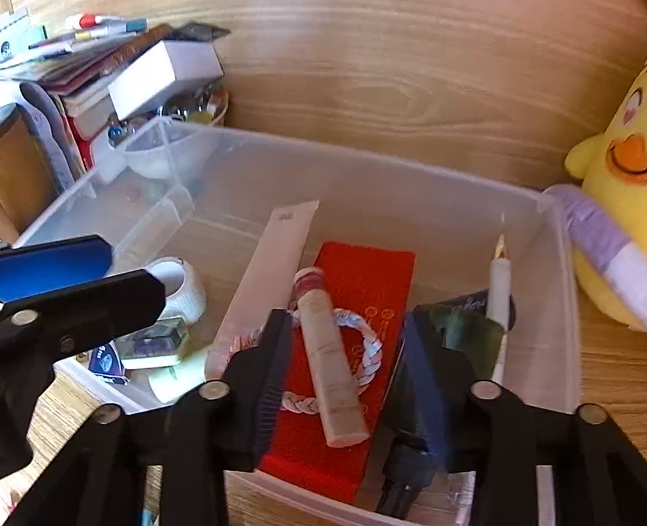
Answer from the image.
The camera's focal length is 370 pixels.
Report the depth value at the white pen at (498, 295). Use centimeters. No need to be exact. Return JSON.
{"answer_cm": 17}
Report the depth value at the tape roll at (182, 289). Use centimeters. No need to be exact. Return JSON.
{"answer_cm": 19}
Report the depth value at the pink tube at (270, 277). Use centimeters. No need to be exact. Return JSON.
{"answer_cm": 19}
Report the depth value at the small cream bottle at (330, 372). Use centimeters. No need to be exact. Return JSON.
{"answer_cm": 14}
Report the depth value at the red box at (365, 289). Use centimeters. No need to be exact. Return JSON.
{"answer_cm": 18}
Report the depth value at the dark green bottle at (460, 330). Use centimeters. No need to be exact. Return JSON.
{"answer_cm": 13}
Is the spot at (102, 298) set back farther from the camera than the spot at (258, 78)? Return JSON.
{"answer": false}
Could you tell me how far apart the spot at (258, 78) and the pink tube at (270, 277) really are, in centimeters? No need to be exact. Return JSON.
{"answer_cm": 19}
